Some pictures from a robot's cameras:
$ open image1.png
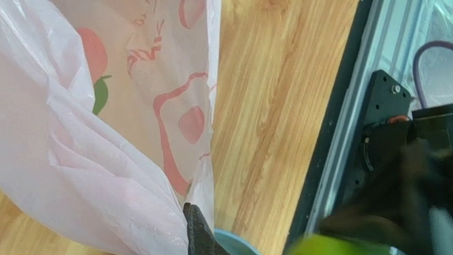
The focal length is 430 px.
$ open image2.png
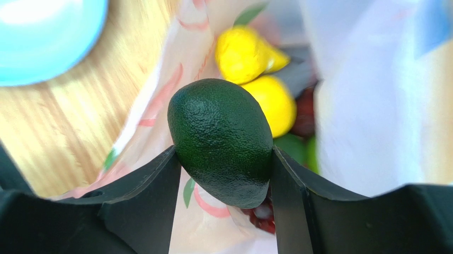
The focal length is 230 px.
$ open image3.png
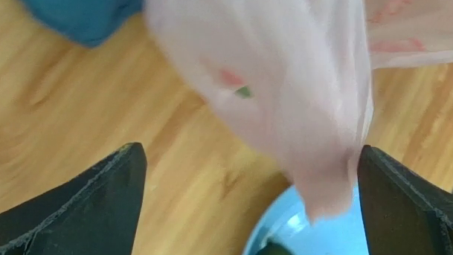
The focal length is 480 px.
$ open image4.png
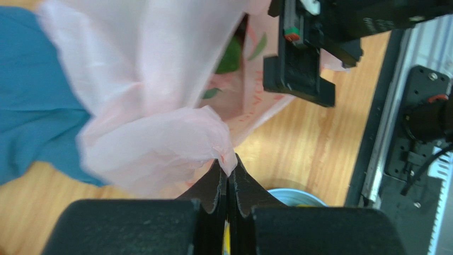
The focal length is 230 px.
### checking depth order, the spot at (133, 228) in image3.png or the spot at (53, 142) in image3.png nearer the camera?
Going with the spot at (133, 228) in image3.png.

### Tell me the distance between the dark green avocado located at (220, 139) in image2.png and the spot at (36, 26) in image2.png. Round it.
It's about 25 cm.

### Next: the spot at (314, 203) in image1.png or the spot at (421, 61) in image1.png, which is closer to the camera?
It's the spot at (314, 203) in image1.png.

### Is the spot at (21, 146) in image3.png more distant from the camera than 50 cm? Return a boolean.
false

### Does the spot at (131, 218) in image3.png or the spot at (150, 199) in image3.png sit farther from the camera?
I'd go with the spot at (150, 199) in image3.png.

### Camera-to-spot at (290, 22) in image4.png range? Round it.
Around 14 cm.

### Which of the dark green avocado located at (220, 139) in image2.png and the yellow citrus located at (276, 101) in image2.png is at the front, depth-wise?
The dark green avocado is closer.

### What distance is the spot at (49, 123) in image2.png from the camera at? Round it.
26 cm.

